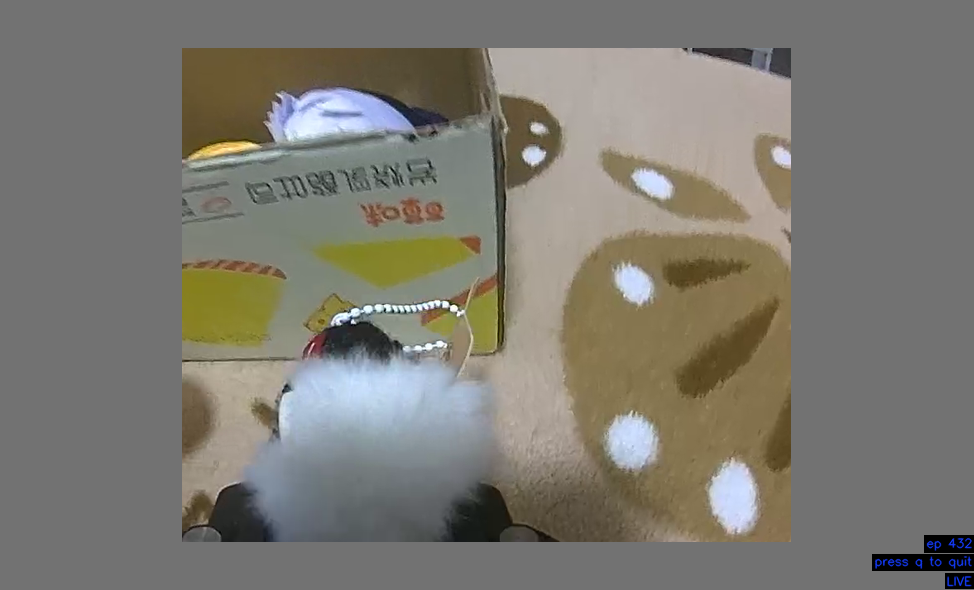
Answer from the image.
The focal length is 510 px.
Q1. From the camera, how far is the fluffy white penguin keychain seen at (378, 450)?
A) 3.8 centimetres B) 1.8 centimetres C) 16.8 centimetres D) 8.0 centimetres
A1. D) 8.0 centimetres

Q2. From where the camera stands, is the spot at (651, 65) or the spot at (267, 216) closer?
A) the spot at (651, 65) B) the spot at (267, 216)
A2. B) the spot at (267, 216)

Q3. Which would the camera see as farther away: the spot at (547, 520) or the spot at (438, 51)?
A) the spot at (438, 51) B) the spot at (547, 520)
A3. A) the spot at (438, 51)

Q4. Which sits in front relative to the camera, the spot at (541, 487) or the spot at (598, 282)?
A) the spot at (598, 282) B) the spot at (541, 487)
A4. B) the spot at (541, 487)

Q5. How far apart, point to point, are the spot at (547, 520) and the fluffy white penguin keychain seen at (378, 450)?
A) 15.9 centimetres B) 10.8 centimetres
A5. B) 10.8 centimetres

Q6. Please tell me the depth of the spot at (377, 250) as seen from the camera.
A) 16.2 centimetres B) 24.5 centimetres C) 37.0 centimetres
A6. A) 16.2 centimetres

